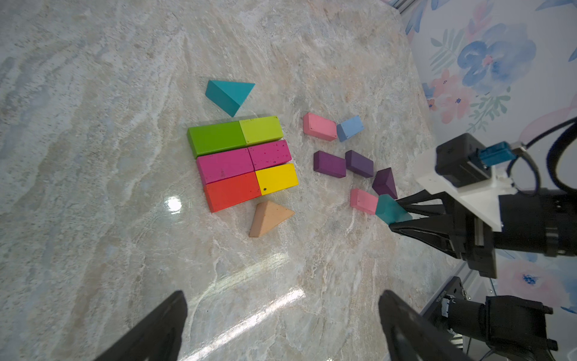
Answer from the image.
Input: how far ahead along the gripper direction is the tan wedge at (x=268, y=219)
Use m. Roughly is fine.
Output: The tan wedge at (x=268, y=219) is 0.13 meters ahead.
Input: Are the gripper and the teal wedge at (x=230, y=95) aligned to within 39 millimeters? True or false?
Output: False
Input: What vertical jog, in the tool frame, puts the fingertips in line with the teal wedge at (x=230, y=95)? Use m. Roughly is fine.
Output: Move 0.07 meters up.
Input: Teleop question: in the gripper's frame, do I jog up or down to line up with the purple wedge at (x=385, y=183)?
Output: You'd move down.
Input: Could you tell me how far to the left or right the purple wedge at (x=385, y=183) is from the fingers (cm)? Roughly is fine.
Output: From here, 19 centimeters to the right.
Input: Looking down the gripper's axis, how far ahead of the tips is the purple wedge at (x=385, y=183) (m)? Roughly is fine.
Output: That'd be 0.27 meters.
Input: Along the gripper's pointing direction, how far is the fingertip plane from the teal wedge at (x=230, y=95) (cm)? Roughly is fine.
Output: The teal wedge at (x=230, y=95): 19 centimeters.
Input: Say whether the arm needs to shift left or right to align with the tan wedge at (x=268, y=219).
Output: It's left for the tan wedge at (x=268, y=219).
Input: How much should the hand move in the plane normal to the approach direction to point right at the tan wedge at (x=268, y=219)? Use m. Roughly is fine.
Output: You'd move 0.02 meters to the left and 0.05 meters down.
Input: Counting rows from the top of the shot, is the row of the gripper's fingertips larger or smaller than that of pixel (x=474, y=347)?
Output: The row number is smaller for the gripper's fingertips.
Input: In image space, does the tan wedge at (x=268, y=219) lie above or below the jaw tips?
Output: The tan wedge at (x=268, y=219) appears above the jaw tips in the photo.
